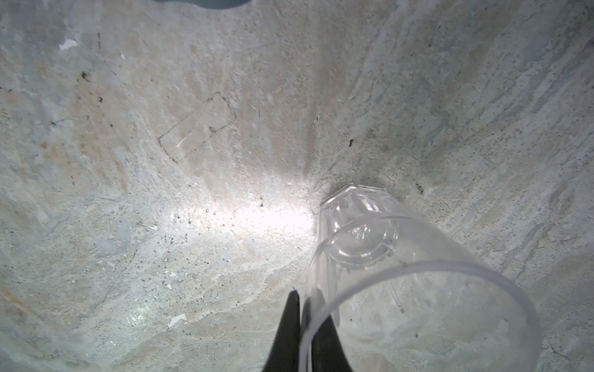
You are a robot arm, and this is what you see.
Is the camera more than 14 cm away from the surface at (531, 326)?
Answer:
yes
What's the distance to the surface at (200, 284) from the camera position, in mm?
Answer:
177
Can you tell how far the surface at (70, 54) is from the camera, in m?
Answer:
0.126
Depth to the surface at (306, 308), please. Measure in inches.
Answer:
3.2
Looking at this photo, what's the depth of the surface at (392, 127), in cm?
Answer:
13.8
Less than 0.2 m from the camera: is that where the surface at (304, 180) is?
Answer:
yes
